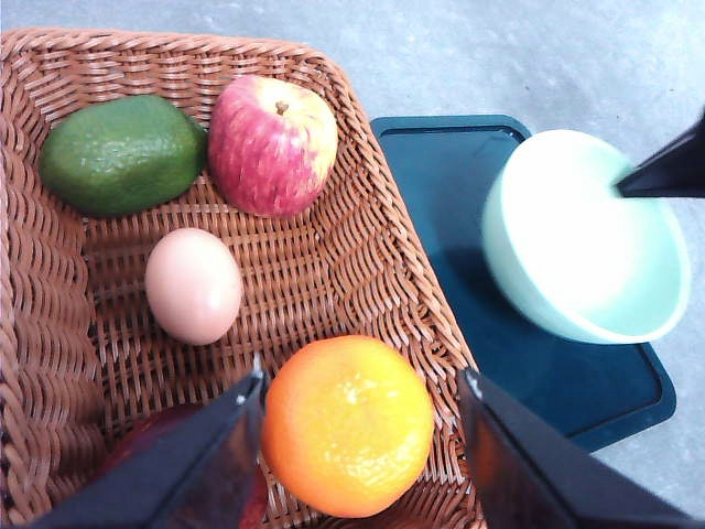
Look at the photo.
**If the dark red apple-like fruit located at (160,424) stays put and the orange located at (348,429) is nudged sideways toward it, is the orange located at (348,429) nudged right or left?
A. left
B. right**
A

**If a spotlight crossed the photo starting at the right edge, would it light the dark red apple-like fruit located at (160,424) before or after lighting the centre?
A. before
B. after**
B

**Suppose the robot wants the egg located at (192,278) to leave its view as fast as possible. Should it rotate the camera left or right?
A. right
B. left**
A

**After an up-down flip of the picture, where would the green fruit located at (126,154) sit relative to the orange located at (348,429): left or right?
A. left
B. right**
A

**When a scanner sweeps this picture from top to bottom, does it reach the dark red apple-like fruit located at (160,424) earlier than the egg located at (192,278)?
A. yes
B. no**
B

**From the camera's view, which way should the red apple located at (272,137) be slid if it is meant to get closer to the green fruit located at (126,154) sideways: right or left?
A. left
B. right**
A

